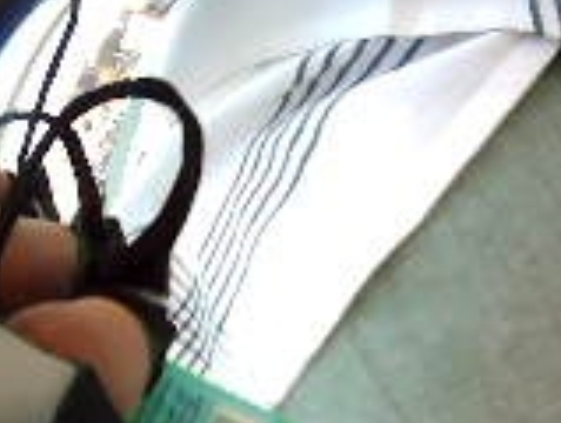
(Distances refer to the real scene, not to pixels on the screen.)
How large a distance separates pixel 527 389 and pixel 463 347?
3.3cm

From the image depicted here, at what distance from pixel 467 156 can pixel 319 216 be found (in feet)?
0.240

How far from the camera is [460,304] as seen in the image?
9.2cm

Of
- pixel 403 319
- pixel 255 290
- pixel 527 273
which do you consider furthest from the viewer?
pixel 255 290

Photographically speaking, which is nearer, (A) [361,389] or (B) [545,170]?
(B) [545,170]

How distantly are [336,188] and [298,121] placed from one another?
0.048 meters

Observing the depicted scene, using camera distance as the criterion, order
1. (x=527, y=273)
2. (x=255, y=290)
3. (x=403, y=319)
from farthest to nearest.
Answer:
(x=255, y=290), (x=403, y=319), (x=527, y=273)

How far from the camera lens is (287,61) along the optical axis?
0.151 m

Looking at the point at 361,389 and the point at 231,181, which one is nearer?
the point at 361,389

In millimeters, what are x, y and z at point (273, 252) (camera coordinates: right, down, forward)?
(-4, 22, 161)

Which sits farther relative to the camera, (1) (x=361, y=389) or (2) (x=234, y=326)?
(2) (x=234, y=326)

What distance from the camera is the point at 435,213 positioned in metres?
0.106

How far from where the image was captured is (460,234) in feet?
0.321

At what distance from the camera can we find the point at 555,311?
0.065 meters

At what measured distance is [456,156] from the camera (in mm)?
100

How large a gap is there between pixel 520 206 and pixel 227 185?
0.167m

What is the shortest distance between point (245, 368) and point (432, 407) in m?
0.120

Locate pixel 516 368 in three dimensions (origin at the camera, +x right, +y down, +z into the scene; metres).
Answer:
(0.087, 0.056, 0.070)

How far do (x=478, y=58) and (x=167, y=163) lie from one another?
0.647ft

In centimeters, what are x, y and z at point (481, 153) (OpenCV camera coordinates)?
(7.7, -2.9, 9.7)

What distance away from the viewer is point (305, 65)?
5.70 inches

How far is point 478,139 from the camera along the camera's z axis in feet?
0.311

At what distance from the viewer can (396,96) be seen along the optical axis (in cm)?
11.9
